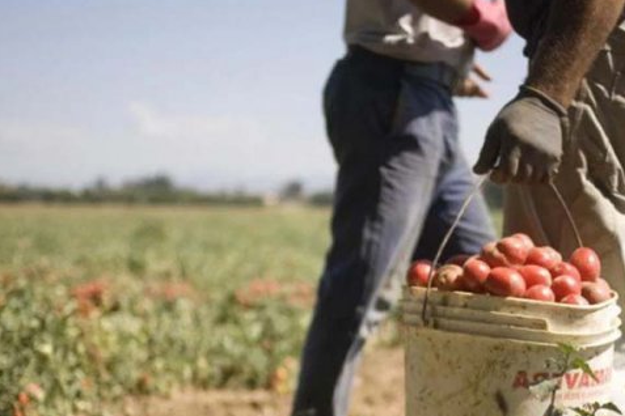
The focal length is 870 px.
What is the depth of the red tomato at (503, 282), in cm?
195.2
